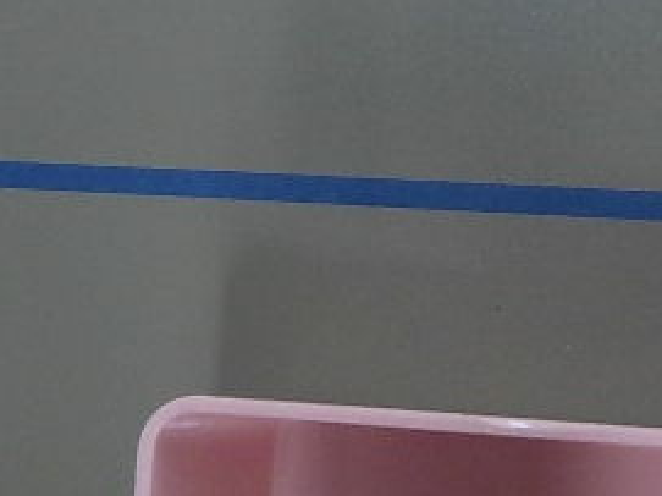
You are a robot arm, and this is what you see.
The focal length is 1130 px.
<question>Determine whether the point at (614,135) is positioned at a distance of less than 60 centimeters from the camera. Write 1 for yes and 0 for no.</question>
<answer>1</answer>
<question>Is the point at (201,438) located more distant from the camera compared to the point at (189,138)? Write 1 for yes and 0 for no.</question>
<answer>0</answer>
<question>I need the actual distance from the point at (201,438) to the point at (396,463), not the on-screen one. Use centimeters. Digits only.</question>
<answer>8.5</answer>
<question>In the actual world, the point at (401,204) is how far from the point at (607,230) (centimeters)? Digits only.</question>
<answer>7.2</answer>
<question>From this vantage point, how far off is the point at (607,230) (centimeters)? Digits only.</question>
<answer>38.5</answer>
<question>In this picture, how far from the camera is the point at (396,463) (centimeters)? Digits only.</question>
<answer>39.1</answer>
